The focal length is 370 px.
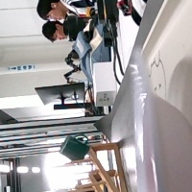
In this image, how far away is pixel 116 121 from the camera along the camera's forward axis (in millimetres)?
1053

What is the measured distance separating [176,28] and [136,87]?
0.055m

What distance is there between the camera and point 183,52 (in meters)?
0.264

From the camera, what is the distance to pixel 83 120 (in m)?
1.488

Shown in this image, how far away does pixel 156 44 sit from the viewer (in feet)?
1.179

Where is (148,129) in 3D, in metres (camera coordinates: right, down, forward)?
(0.028, 0.018, 0.198)

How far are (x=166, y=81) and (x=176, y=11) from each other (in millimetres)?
81

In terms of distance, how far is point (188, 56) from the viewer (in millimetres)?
249

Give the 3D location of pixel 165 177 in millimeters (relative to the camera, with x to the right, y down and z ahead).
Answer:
(34, 40, 178)

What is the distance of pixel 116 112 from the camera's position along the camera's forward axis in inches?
40.78

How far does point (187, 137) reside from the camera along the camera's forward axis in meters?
0.201

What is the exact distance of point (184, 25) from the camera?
0.832 feet

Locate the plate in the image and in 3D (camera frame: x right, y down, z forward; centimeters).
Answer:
(168, 146), at (3.8, 2.7, 19.2)
